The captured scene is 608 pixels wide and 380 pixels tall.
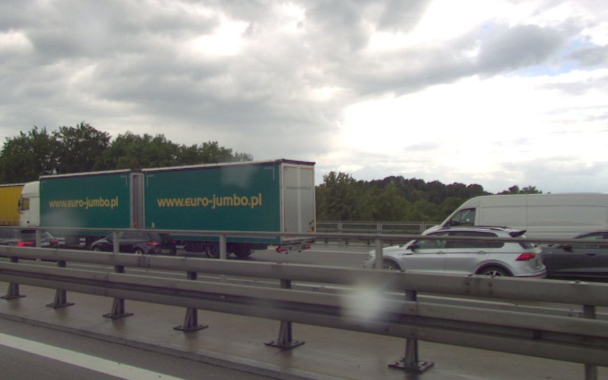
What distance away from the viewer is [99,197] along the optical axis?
27.6 m

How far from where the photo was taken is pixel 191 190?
24274 millimetres

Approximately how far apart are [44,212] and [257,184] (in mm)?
14825

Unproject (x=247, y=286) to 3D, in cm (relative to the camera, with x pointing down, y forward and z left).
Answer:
(157, 944, 95)

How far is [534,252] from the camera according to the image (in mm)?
14147

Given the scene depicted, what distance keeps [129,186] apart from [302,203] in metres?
8.99

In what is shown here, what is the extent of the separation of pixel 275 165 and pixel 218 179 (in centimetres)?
294

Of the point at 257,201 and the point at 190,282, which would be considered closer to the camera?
the point at 190,282

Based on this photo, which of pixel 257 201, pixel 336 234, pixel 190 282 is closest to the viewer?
pixel 336 234

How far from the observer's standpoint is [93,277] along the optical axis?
12.3 metres

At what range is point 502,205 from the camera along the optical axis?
22094mm

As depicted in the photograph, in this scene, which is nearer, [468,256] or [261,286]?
[261,286]

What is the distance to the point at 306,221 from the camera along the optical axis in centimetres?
2188

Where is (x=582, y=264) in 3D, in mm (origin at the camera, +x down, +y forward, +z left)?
(2019, 17125, -7543)

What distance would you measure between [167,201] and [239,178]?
13.8 ft

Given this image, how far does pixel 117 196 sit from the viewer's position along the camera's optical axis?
2683cm

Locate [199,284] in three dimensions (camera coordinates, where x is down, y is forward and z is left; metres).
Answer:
(1.65, 10.08, 1.88)

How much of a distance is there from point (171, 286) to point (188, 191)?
13.7 metres

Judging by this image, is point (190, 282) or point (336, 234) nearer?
point (336, 234)

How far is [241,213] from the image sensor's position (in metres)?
22.9

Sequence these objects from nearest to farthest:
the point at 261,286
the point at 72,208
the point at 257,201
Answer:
the point at 261,286 → the point at 257,201 → the point at 72,208

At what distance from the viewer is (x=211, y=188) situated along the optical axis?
23655 mm

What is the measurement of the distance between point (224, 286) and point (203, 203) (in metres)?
14.5
